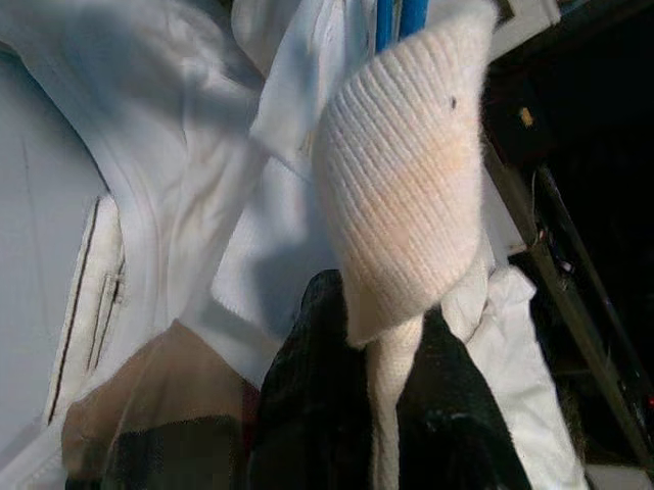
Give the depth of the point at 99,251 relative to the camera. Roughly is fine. approximately 0.21 metres
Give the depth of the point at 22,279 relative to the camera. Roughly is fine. approximately 0.19 metres
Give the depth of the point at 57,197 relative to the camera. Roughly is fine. approximately 0.21 metres
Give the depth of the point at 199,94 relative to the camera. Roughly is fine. approximately 0.27 metres
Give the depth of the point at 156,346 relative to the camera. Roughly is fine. approximately 0.20 metres
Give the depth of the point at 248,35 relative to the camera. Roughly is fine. approximately 0.25 metres
